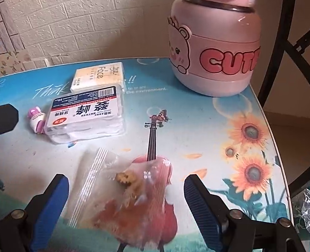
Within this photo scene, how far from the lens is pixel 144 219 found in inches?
4.81

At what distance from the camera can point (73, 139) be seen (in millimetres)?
168

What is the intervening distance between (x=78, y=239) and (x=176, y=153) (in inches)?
4.18

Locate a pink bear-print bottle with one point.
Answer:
(213,38)

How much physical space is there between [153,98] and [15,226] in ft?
0.594

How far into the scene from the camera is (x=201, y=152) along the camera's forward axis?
159mm

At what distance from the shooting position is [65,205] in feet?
0.416

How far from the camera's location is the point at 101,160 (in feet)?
0.513

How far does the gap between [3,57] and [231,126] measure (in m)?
1.118

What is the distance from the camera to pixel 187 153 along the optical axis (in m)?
0.159

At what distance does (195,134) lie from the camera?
17.3 cm

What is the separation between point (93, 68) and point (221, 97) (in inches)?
6.38

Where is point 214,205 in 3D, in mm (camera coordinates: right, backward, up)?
(30, -82, -38)

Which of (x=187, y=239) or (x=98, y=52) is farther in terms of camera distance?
(x=98, y=52)

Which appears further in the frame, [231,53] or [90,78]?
[90,78]

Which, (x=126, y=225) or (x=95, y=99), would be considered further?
(x=95, y=99)

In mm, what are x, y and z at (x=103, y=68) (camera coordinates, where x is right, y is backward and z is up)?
(-63, -221, 74)

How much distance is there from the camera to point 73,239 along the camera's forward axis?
10.8cm
